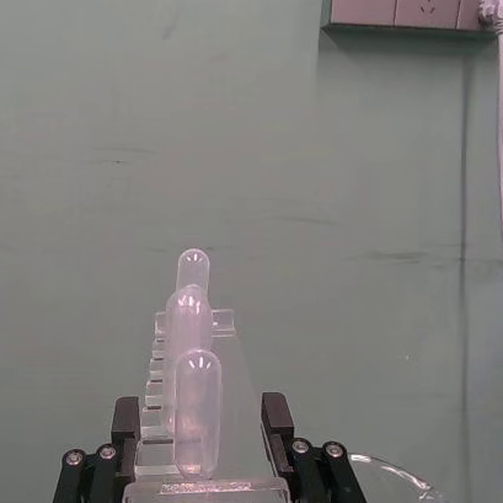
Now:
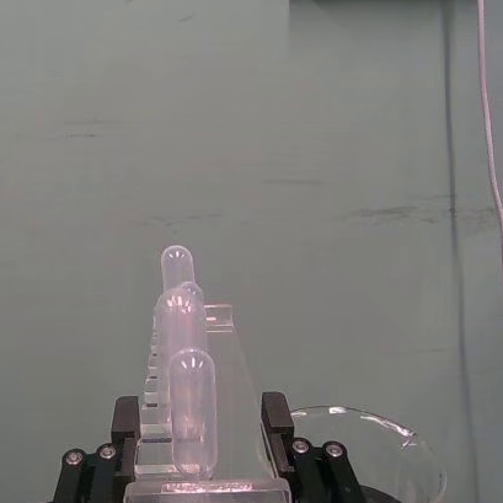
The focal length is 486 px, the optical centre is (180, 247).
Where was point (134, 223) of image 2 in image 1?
[152, 249]
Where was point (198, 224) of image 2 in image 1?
[214, 255]
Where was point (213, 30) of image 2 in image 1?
[243, 70]
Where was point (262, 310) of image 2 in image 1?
[270, 343]
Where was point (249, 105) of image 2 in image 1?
[272, 143]
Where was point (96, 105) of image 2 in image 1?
[125, 132]
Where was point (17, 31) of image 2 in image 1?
[56, 57]
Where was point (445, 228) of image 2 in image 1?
[455, 276]
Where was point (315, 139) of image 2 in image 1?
[334, 181]
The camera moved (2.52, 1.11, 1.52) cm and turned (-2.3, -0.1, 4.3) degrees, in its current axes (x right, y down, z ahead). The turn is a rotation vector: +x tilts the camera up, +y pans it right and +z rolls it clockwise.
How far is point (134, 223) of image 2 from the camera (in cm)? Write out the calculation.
In image 1: (152, 249)
Lens distortion: small
With the camera's turn undone = (152, 249) rotated by (2.3, 0.1, -4.3) degrees = (152, 232)
Disparity in x = 152 - 134 = 18 px
Pixels from centre = 152 - 180 = -28 px
Depth = (focal length * move right - pixels from centre * move ahead) / disparity = (486 * 2.52 - (-28) * 1.52) / 18 = (1224.72 - (-42.56)) / 18 = 1267.28 / 18 = 70.4 cm
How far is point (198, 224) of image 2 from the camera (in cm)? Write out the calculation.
In image 1: (214, 255)
Lens distortion: small
With the camera's turn undone = (214, 255) rotated by (2.3, 0.1, -4.3) degrees = (215, 233)
Disparity in x = 215 - 198 = 17 px
Pixels from centre = 215 - 180 = 35 px
Depth = (focal length * move right - pixels from centre * move ahead) / disparity = (486 * 2.52 - 35 * 1.52) / 17 = (1224.72 - 53.2) / 17 = 1171.52 / 17 = 68.9 cm
